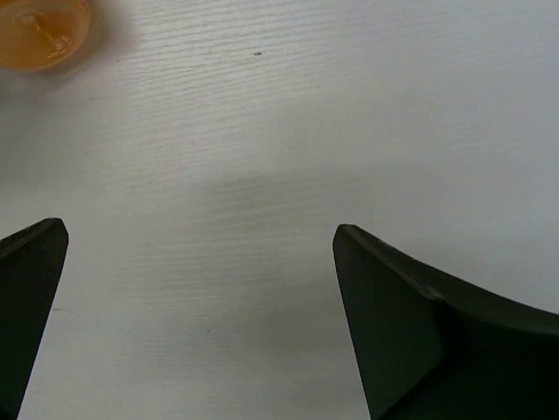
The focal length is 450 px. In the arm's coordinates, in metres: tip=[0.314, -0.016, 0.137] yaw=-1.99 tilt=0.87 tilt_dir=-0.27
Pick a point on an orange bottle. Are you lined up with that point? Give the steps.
Orange bottle: at (23, 10)
Where the gripper would land if lowered straight down: (243, 204)
Gap right in the image ~ -0.107 m
Gap up in the image ~ 0.102 m
Image right, in the arm's axes = (cos(yaw), sin(yaw)) = (cos(-1.99), sin(-1.99)) = (-0.407, -0.913)
Image up, in the arm's axes = (-sin(yaw), cos(yaw)) = (0.913, -0.407)
Move = gap right * image right + gap up * image up = -0.107 * (-0.407, -0.913) + 0.102 * (0.913, -0.407) = (0.137, 0.056) m
New position = tip + move = (0.314, -0.016) + (0.137, 0.056) = (0.451, 0.040) m
Length of the move = sqrt(0.137**2 + 0.056**2) = 0.148 m
Lined up (within 0.02 m)? 0.148 >= 0.02, so no
